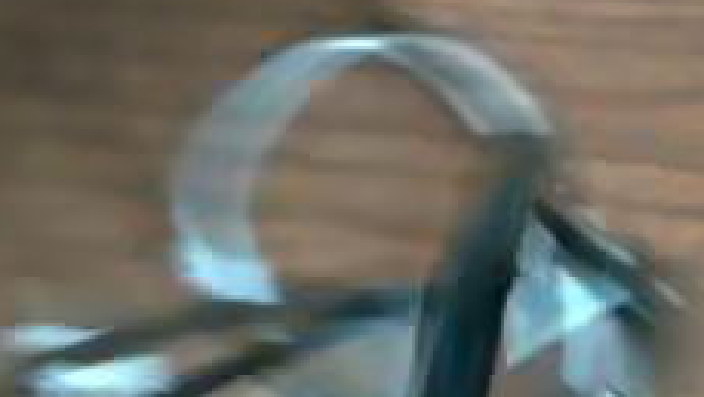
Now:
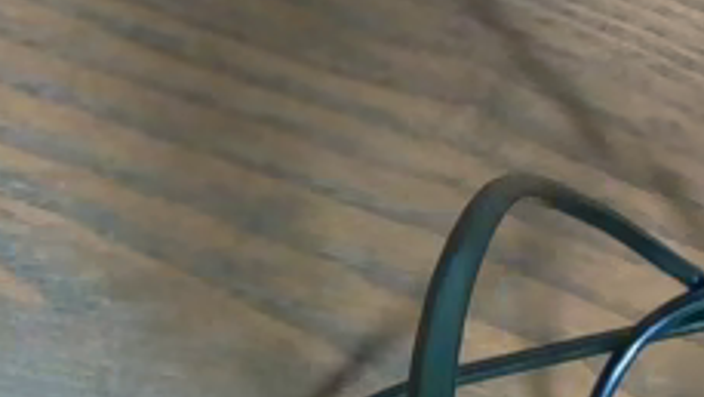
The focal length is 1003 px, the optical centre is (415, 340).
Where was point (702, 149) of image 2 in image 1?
out of view
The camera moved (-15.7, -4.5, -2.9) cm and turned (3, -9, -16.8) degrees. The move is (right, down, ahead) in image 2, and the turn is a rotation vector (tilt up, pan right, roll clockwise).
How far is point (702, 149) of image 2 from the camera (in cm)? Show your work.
Same point in image 1: out of view, so can't triangulate
Estimated depth ≈ 26.9 cm
